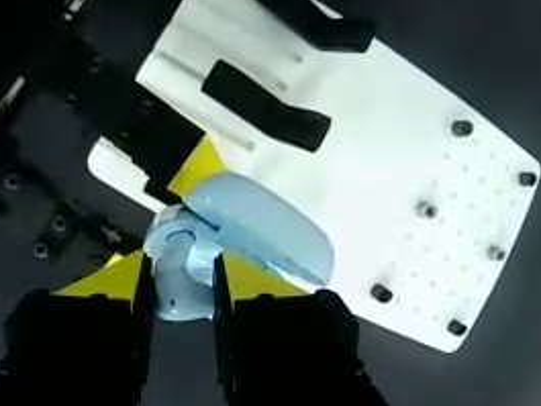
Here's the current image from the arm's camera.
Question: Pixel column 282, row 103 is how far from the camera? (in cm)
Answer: 23.3 cm

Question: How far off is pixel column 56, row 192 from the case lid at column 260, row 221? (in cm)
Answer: 6.7 cm

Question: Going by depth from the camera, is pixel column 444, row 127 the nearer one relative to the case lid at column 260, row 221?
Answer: no

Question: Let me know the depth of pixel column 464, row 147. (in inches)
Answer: 11.1 in

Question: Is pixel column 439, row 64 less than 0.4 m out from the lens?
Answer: yes

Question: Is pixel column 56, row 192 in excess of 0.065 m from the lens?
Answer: yes

